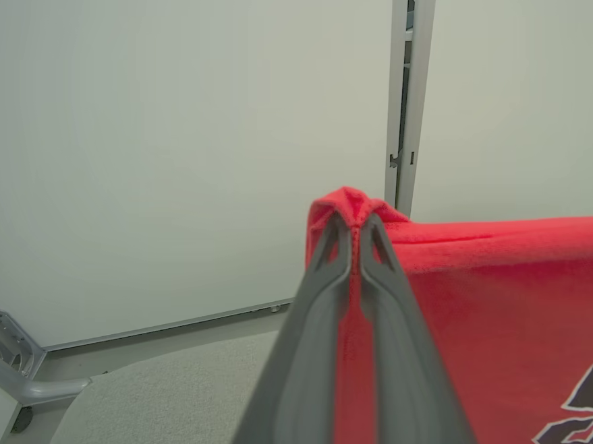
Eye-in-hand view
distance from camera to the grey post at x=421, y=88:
65.6 centimeters.
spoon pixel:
Not in the image.
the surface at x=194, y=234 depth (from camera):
81.3 centimeters.
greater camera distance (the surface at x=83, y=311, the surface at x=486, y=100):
The surface at x=83, y=311.
